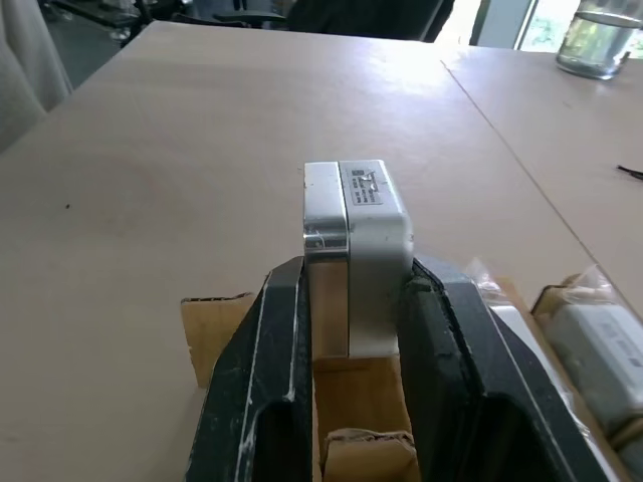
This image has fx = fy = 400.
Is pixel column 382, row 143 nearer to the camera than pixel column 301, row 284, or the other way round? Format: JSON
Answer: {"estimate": "pixel column 301, row 284"}
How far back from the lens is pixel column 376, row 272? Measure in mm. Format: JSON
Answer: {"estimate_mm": 90}
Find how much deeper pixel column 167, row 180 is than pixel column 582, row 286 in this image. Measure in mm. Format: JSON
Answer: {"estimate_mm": 97}
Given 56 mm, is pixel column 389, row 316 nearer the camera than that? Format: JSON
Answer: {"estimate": false}
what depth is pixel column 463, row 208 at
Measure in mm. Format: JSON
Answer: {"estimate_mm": 250}
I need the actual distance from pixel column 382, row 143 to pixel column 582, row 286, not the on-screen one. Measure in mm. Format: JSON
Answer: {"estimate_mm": 197}
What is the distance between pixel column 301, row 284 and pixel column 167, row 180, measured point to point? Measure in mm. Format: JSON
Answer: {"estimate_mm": 193}
